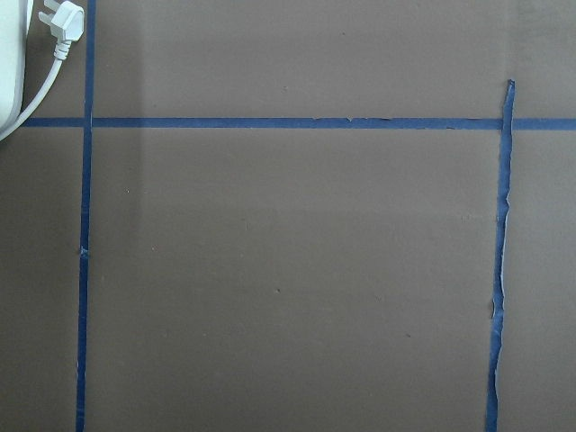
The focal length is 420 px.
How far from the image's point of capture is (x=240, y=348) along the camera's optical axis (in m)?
0.404

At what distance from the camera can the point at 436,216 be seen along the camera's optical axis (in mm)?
371

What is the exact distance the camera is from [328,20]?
38.6 cm

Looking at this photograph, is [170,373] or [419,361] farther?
[170,373]

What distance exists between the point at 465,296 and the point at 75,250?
385 millimetres

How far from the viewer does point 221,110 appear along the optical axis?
40.5cm

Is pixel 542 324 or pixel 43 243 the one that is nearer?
pixel 542 324

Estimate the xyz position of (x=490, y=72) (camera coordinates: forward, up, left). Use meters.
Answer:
(0.362, 0.127, -0.175)

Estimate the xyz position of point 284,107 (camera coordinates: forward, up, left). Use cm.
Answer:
(39.4, 10.4, 0.3)

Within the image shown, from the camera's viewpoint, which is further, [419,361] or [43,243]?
[43,243]

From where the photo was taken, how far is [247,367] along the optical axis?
1.323 feet

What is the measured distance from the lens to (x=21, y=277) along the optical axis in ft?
1.465

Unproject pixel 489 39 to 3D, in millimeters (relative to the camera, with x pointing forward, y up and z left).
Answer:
(362, 156, -174)

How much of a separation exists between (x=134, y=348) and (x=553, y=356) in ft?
1.275

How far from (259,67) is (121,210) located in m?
0.198

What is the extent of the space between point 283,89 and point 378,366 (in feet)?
0.889

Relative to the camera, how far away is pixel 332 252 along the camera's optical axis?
1.272 ft

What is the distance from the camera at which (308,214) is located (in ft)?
1.284

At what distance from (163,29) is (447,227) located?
33.2 cm

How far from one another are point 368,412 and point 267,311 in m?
0.130

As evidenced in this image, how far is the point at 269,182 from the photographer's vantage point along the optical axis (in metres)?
0.398
